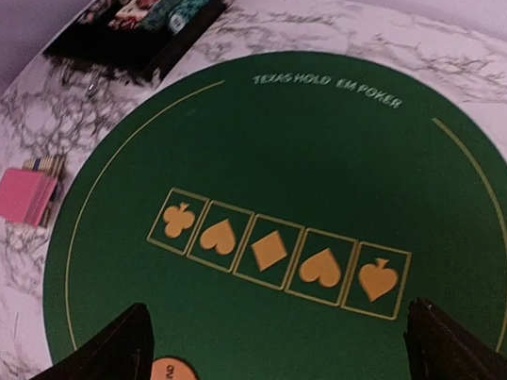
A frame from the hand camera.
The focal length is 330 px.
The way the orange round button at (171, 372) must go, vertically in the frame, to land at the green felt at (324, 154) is up.
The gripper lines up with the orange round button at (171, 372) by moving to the left.
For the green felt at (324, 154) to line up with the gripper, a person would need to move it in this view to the left.
